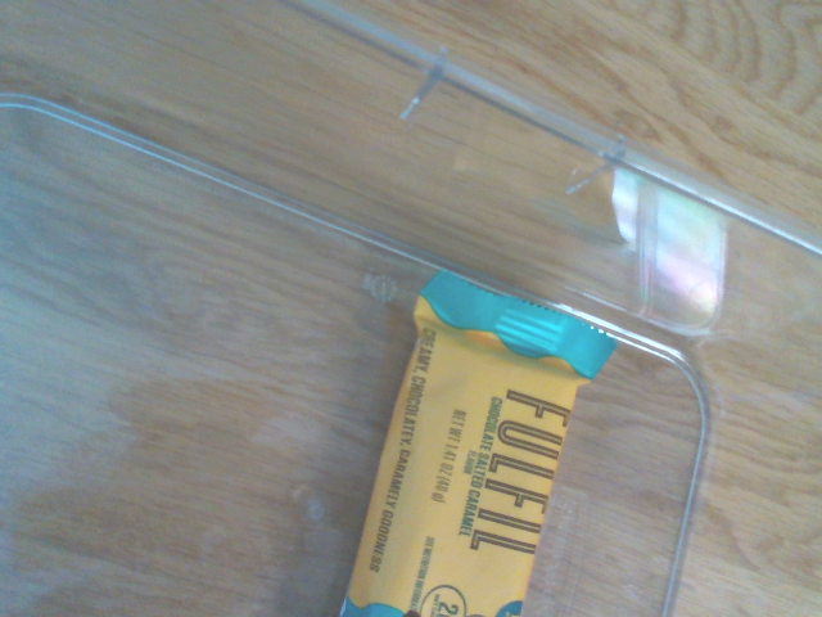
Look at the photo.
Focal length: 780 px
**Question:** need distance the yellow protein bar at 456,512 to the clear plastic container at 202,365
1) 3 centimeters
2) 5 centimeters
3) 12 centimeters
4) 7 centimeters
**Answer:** 4

